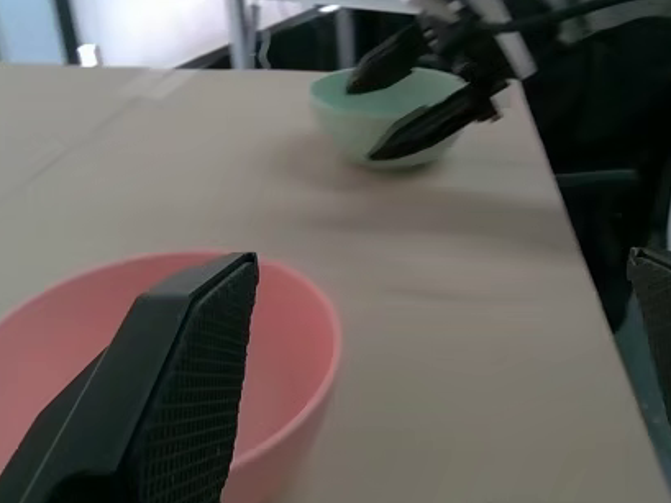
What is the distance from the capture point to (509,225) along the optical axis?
16.00 inches

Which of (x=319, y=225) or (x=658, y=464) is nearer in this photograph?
(x=658, y=464)

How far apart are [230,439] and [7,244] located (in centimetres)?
37.5

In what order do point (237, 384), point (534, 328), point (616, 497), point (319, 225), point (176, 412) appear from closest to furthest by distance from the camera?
point (176, 412), point (237, 384), point (616, 497), point (534, 328), point (319, 225)

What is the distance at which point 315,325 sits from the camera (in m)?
0.25

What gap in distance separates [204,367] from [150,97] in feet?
2.08

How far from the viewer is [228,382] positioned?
0.09 m

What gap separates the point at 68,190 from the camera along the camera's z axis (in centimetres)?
47.8

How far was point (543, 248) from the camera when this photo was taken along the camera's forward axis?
38.3cm

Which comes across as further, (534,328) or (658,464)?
(534,328)

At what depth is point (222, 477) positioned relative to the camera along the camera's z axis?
0.288 feet

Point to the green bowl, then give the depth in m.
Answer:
[386,118], 0.436 m

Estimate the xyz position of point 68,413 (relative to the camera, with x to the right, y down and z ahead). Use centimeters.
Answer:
(-2.6, 1.6, 6.7)

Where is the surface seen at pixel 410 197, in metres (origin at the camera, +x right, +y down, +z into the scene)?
(0.052, -0.038, 0.444)

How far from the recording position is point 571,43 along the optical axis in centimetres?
36.8

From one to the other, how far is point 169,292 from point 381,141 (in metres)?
0.36

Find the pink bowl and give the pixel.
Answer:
(291,351)

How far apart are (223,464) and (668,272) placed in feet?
0.22

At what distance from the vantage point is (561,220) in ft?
1.35
